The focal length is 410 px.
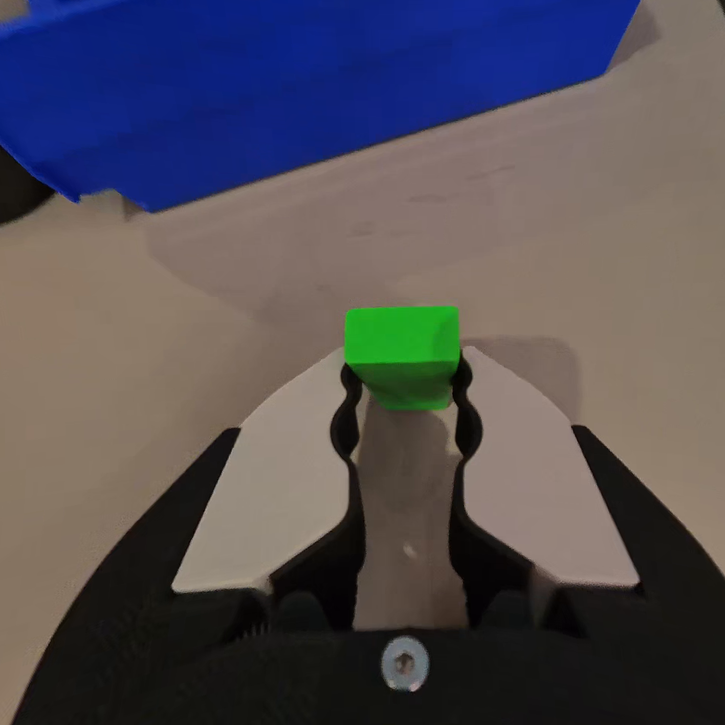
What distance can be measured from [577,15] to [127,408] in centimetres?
27.9

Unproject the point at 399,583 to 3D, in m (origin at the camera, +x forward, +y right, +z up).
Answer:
(0.170, 0.017, -0.095)

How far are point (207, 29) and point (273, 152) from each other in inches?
2.64

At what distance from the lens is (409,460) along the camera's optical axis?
0.184m

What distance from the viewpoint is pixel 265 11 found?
0.510 feet

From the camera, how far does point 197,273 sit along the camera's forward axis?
9.24 inches

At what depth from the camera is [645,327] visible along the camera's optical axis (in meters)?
0.177

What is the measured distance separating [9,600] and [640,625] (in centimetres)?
25.9

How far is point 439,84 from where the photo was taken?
0.661 feet

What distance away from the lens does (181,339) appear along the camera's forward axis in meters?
0.225

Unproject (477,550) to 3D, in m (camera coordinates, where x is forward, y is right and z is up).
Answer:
(0.067, 0.020, -0.033)

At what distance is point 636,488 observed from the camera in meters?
0.072

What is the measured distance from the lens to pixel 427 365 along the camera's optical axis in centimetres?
10.6

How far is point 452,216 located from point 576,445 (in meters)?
0.160

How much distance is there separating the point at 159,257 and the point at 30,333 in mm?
78

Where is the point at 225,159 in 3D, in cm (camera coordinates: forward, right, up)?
(22.2, -6.6, 10.1)

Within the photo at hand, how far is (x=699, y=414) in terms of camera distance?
0.530 ft

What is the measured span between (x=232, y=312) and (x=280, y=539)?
0.171 meters
